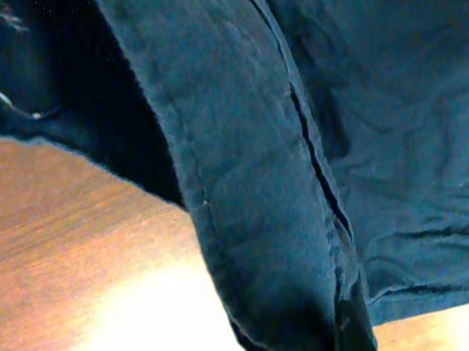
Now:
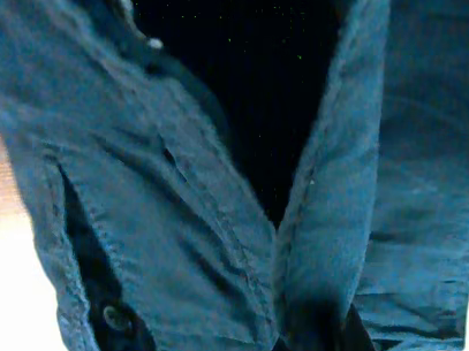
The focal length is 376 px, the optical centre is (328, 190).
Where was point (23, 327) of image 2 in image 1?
[176, 345]
